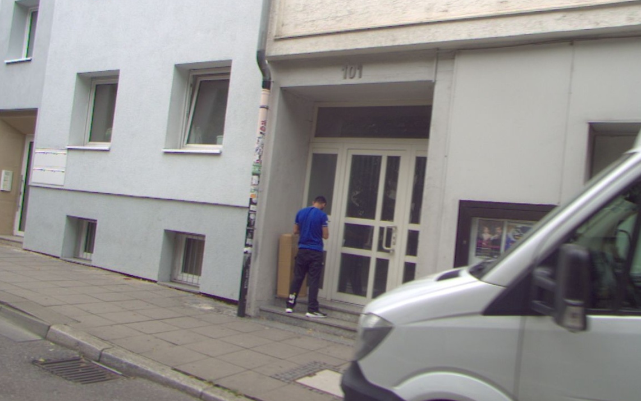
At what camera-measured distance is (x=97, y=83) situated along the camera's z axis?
37.4 ft

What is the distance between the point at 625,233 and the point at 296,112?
6248mm

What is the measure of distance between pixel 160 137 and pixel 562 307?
8.40 metres

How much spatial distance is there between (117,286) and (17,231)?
5.90m

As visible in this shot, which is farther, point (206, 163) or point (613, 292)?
point (206, 163)

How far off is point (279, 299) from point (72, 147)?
5.55m

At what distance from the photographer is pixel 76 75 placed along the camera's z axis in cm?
1122

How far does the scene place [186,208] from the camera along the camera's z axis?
9.13 m

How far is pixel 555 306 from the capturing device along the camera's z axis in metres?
2.28

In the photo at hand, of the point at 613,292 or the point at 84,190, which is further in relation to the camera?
the point at 84,190

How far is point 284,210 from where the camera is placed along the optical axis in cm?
807

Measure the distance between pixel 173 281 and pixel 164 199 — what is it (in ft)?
4.35

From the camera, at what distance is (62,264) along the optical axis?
10.5 metres

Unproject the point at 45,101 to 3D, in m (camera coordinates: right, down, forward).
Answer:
(-5.50, -1.91, 11.73)

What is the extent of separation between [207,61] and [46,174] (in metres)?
4.62

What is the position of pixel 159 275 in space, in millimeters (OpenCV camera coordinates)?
(-2643, 1198, 9353)

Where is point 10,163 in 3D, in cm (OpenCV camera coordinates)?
(-698, -80, 1317)

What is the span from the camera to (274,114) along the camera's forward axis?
787 centimetres

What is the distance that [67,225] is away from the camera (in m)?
11.0

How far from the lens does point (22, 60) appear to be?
487 inches

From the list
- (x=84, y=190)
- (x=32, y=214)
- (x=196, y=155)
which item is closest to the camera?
(x=196, y=155)

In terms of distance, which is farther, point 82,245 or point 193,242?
point 82,245

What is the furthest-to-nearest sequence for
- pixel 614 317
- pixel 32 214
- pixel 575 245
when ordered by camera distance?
pixel 32 214, pixel 575 245, pixel 614 317
